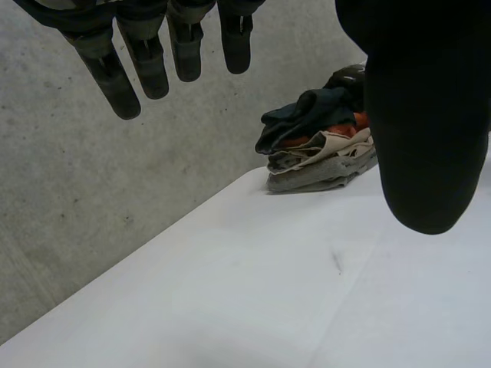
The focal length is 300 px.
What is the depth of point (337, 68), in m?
1.47
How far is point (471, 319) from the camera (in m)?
0.24
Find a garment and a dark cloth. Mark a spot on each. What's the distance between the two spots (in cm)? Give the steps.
Garment: pixel (331, 172), depth ≈ 55.2 cm
Dark cloth: pixel (319, 109), depth ≈ 59.7 cm
Difference in the image plane ≈ 12.9 cm
Depth difference = 59.7 - 55.2 = 4.5 cm
Straight-line distance = sqrt(difference in the image plane^2 + depth difference^2) = sqrt(12.9^2 + 4.5^2) = 13.7 cm
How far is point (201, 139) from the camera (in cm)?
87.2
